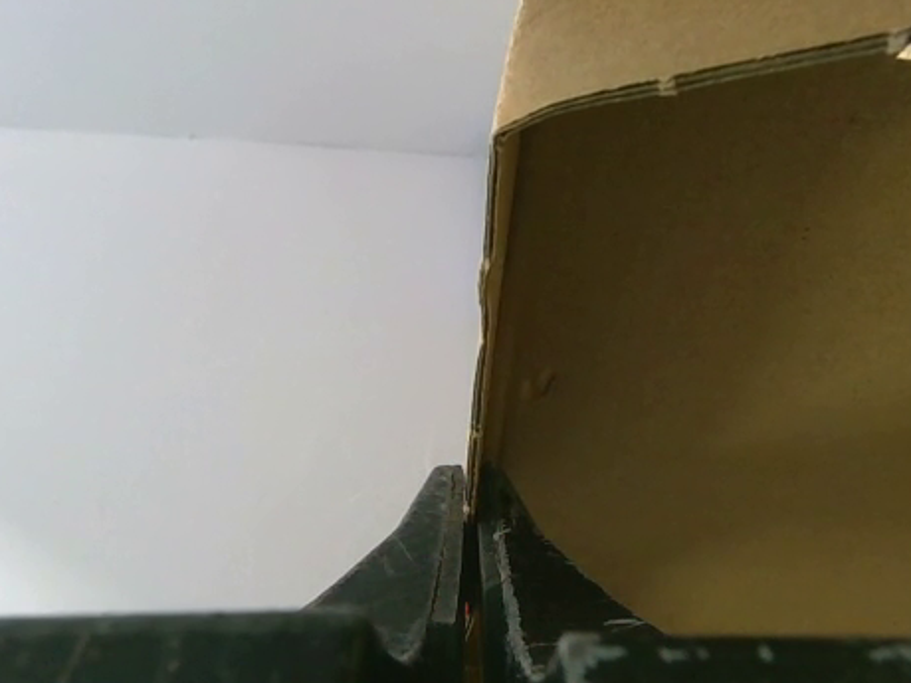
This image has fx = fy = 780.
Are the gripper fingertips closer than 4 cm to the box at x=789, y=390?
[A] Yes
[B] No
[B]
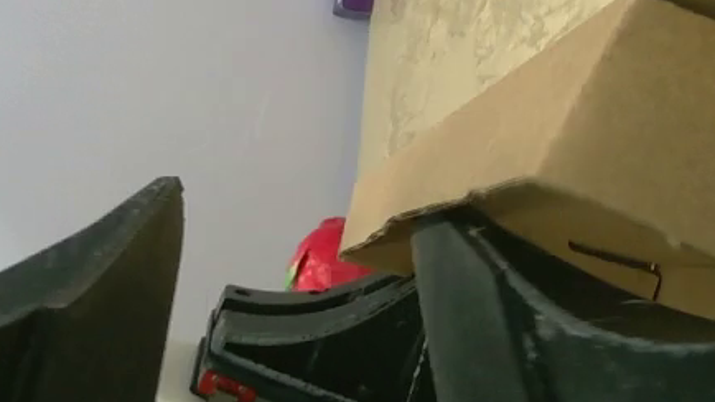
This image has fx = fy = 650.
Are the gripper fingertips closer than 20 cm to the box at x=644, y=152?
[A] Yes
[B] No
[A]
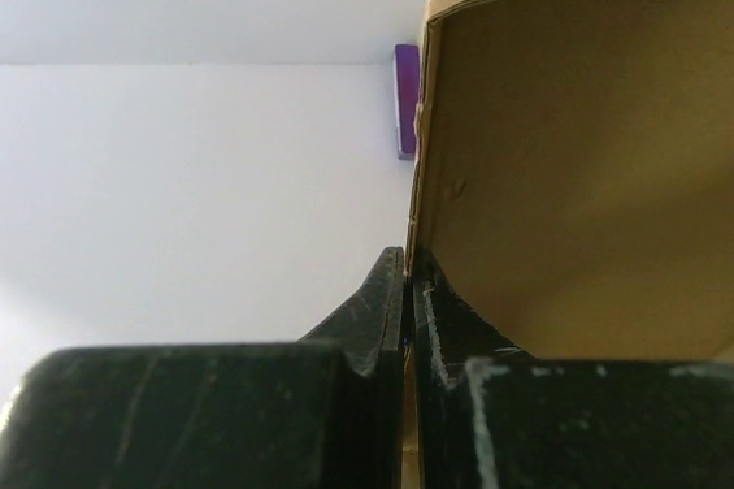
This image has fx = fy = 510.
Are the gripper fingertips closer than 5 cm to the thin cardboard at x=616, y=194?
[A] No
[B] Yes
[A]
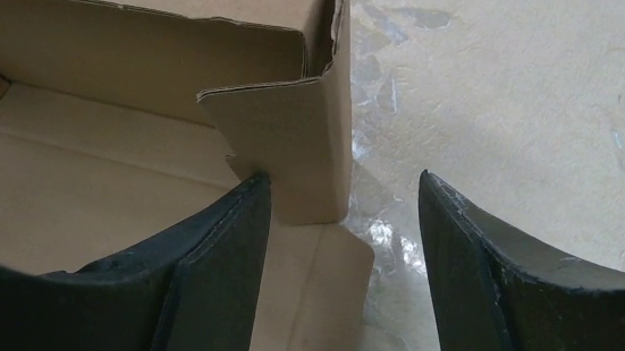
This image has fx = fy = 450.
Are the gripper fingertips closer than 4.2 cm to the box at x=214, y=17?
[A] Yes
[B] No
[B]
